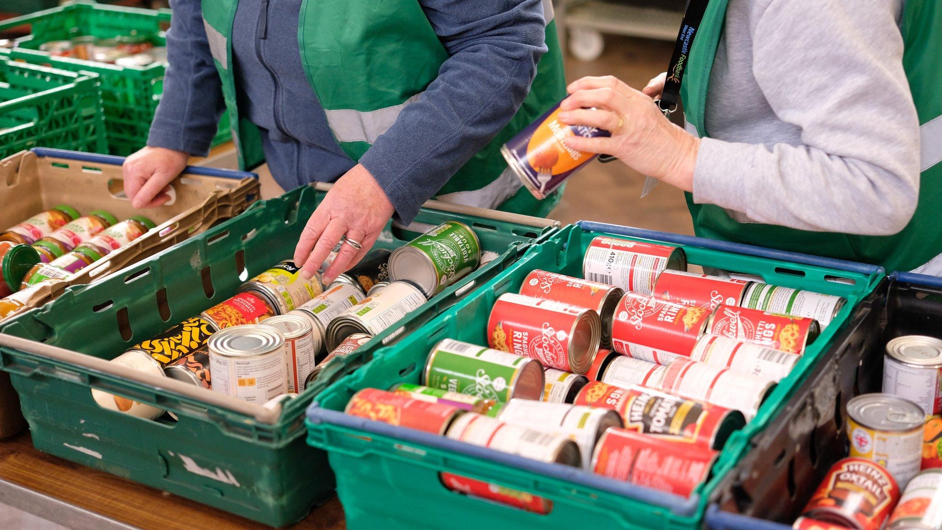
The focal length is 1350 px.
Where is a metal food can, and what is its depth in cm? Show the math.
Position in the image: (665, 415)
Edges: (578, 394), (740, 428)
Apparent size = sqrt((740 - 578)^2 + (428 - 394)^2) = 166 px
Real size: about 11.5 cm
Distance = focal length * real size / apparent size = 1350 * 11.5 / 166 = 93.5 cm
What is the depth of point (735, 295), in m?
1.10
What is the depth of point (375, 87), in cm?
126.3
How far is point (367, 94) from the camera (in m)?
1.26
